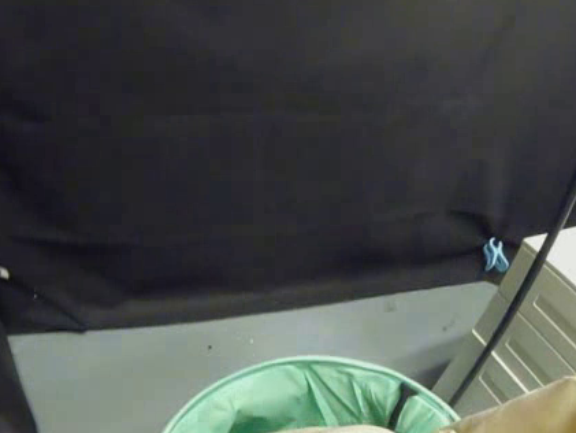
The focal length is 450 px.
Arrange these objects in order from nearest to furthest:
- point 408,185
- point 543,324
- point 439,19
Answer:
point 543,324 < point 439,19 < point 408,185

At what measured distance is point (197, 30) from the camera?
0.715 meters

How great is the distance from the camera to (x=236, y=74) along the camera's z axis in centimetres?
78.9

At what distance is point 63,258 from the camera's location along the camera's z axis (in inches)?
34.36

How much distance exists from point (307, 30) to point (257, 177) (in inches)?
14.32

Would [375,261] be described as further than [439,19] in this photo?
Yes

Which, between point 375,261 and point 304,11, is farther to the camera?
point 375,261

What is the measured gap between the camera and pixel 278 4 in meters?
0.724

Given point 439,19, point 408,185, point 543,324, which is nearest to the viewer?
point 543,324

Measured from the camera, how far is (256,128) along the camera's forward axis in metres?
0.868

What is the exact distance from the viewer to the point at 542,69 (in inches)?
34.55

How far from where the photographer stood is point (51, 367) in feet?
2.686

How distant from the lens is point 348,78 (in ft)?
2.773

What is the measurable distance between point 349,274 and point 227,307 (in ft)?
1.143

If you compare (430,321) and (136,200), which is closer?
(136,200)

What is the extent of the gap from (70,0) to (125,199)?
1.524 ft

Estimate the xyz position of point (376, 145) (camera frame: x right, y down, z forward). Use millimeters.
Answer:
(197, -181, 953)

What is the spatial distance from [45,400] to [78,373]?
10.6 centimetres

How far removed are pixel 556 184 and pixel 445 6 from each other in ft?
2.070

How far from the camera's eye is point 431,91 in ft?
2.922

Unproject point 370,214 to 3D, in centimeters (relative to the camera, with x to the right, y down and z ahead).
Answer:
(20.1, -0.8, 106.3)

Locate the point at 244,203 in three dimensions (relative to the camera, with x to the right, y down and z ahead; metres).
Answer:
(-0.096, -0.033, 0.958)

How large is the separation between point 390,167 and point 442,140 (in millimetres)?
146
